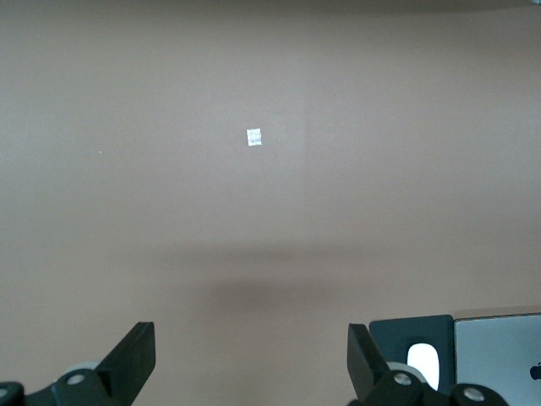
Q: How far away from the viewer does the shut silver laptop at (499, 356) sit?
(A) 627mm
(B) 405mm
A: (A) 627mm
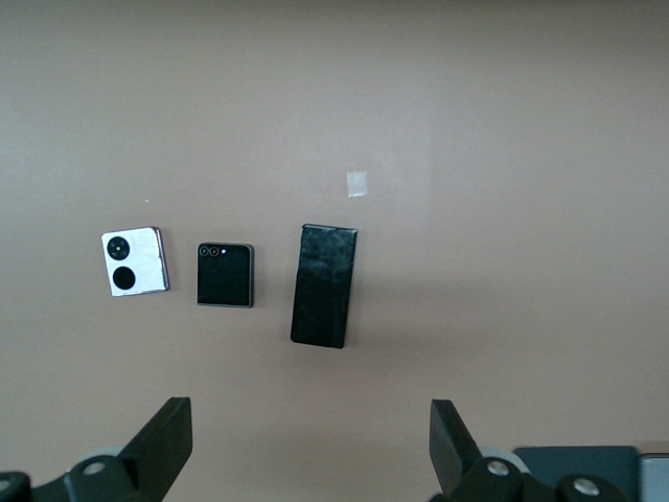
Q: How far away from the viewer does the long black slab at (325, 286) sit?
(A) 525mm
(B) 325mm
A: (A) 525mm
